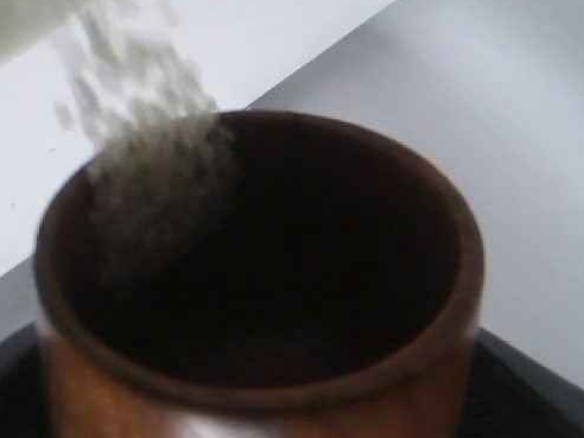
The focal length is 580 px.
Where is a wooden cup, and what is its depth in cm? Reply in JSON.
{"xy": [252, 412], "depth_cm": 6.7}
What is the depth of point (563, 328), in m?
0.421
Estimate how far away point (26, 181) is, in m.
0.331
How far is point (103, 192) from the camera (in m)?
0.105
